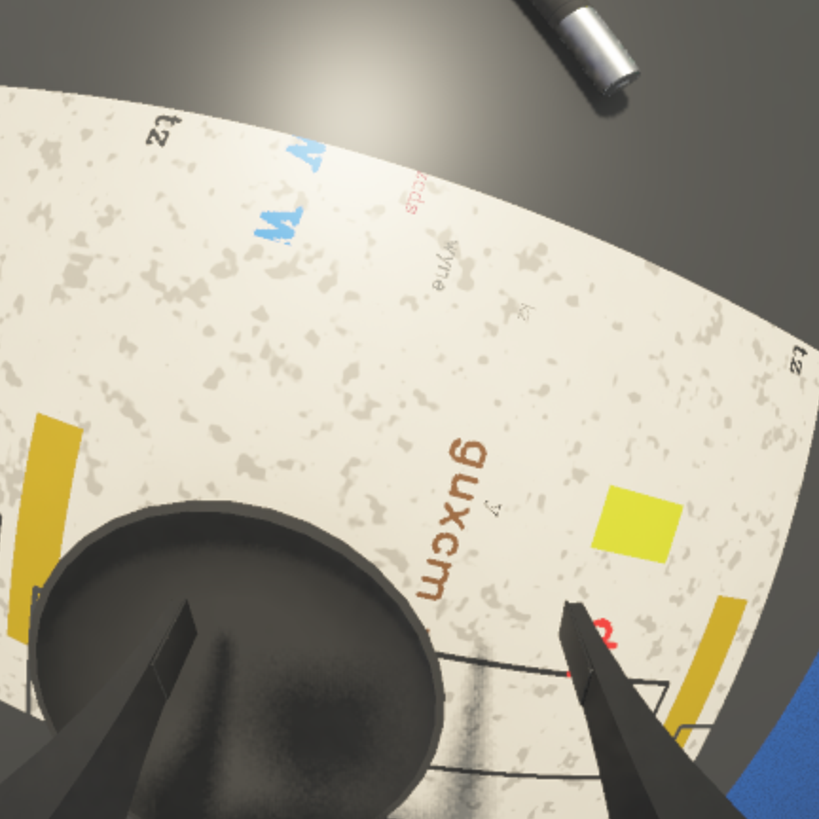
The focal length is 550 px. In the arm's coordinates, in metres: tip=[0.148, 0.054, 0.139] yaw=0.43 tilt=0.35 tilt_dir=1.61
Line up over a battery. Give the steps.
Battery: at (575, 23)
Spot straight below the gripper: (363, 573)
Gap right in the image ≈ 0.088 m
Gap up in the image ≈ 0.206 m
Image right, in the arm's axes = (cos(yaw), sin(yaw)) = (cos(0.43), sin(0.43)) = (0.909, 0.417)
Image up, in the arm's axes = (-sin(yaw), cos(yaw)) = (-0.417, 0.909)
Move = gap right · image right + gap up · image up = 0.088 · (0.909, 0.417) + 0.206 · (-0.417, 0.909) = (-0.006, 0.224) m
New position = tip + move = (0.148, 0.054) + (-0.006, 0.224) = (0.142, 0.278) m
Length of the move = √((-0.006)² + 0.224²) = 0.224 m
Already lined up (within 0.02 m)? 0.224 ≥ 0.02, so no
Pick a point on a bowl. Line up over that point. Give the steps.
Bowl: at (262, 679)
Spot straight below the gripper: (363, 573)
Gap right in the image ≈ -0.039 m
Gap up in the image ≈ -0.051 m
Image right, in the arm's axes = (cos(yaw), sin(yaw)) = (cos(0.43), sin(0.43)) = (0.909, 0.417)
Image up, in the arm's axes = (-sin(yaw), cos(yaw)) = (-0.417, 0.909)
Move = gap right · image right + gap up · image up = -0.039 · (0.909, 0.417) + (-0.051) · (-0.417, 0.909) = (-0.014, -0.063) m
New position = tip + move = (0.148, 0.054) + (-0.014, -0.063) = (0.134, -0.009) m
Length of the move = √((-0.014)² + (-0.063)²) = 0.065 m
Already lined up (within 0.02 m)? 0.065 ≥ 0.02, so no
